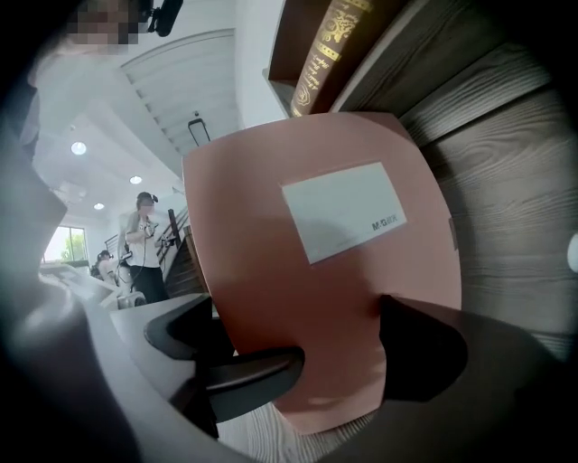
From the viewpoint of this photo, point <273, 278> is 0.091 m away.
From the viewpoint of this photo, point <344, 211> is 0.099 m away.
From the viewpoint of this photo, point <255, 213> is 0.098 m away.
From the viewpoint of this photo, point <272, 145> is 0.104 m away.
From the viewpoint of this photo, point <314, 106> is 0.113 m away.
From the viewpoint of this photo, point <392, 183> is 0.105 m away.
